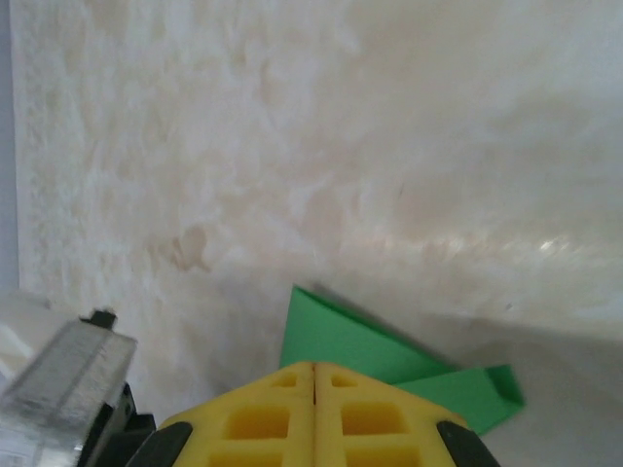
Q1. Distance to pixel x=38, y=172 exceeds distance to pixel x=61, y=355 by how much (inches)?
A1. 14.5 in

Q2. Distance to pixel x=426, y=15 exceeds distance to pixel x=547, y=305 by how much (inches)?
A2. 0.8 in

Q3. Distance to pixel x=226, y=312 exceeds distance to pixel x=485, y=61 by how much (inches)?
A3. 3.7 in

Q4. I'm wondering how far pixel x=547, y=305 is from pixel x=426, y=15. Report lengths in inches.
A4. 3.8 in

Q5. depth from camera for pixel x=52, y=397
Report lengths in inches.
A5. 4.0 in

